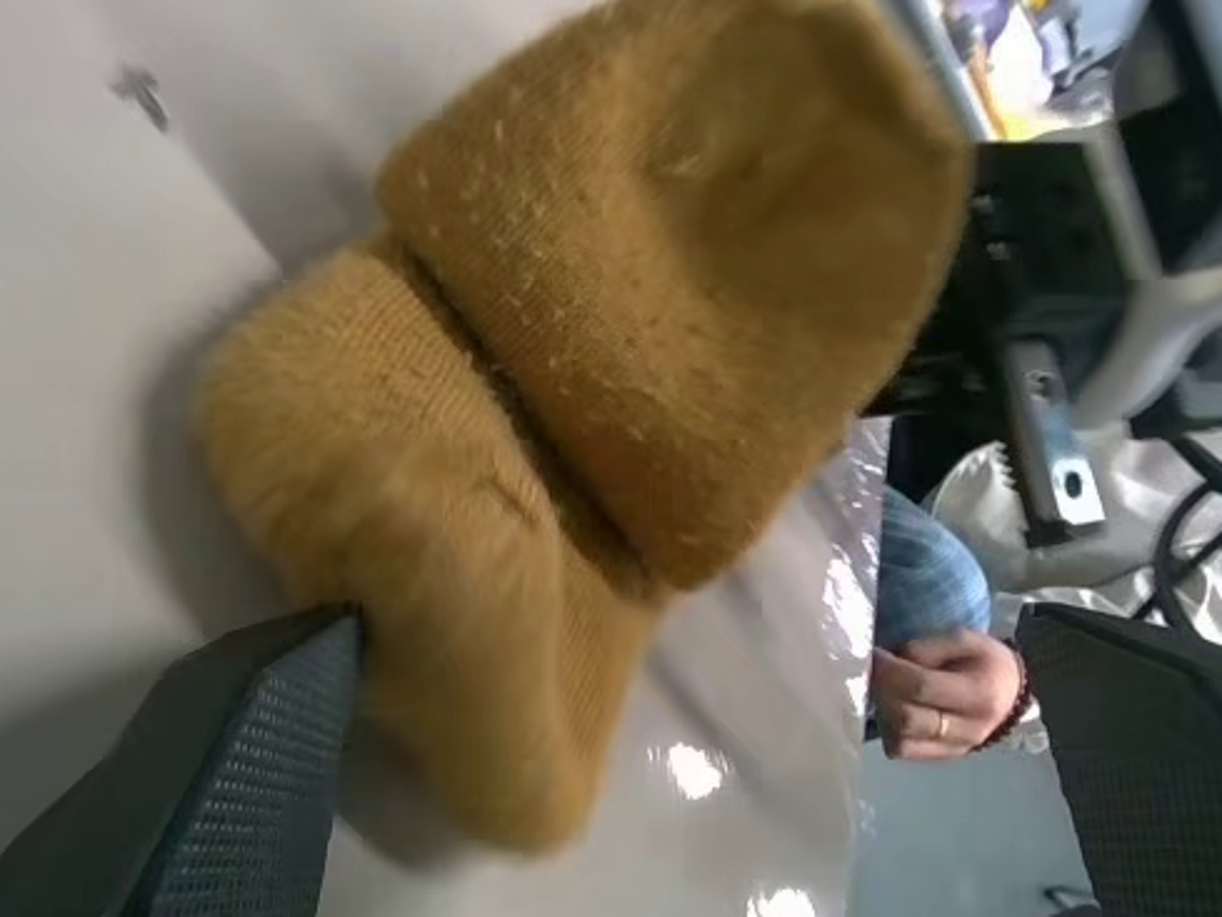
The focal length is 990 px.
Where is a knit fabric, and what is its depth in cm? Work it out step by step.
Location: (521, 416)
Endpoints: (387, 225), (783, 495)
Span in pixels = sqrt((783 - 387)^2 + (495 - 225)^2) = 479 px
True span ≈ 6.2 cm
Distance from the camera = focal length * true span / span in pixels = 990 * 6.2 / 479 = 12.8 cm
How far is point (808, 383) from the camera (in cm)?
13.4
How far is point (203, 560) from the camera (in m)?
0.099
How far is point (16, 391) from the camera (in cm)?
9.3
